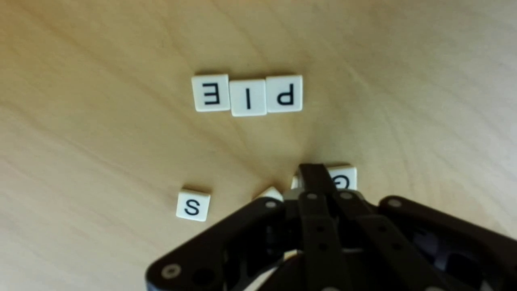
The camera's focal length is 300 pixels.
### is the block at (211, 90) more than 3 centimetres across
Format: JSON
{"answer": false}

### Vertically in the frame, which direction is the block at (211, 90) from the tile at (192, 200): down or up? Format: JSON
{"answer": "up"}

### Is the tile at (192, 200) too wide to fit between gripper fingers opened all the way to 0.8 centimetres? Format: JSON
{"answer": true}

